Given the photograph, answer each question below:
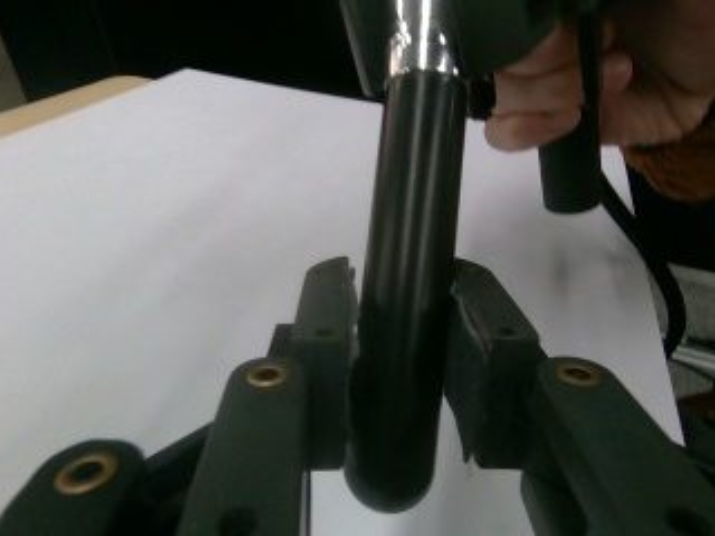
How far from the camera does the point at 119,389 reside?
205 millimetres

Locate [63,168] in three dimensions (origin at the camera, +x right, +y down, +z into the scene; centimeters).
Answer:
(-22.3, -7.6, 36.2)

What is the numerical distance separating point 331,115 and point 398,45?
0.430m

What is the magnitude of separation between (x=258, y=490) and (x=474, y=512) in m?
0.151

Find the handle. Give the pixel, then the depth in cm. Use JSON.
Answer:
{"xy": [410, 336], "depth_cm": 8.8}

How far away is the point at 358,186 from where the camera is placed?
37.7 cm

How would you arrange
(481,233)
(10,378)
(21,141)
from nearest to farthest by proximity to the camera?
(10,378) → (481,233) → (21,141)

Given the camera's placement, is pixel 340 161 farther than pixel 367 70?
Yes

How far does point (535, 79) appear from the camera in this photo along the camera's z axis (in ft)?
0.526

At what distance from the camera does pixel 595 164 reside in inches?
7.61

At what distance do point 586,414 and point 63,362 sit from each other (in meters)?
0.222

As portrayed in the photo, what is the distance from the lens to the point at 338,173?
0.393 metres

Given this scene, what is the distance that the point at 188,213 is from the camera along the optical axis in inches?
12.78

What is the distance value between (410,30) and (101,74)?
1504mm

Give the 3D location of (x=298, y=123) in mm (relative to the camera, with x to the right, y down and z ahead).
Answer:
(-58, -141, 473)

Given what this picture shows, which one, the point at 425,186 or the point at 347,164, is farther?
the point at 347,164

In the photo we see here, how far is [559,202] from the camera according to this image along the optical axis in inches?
8.01

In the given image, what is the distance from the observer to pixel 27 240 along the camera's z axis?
285 millimetres
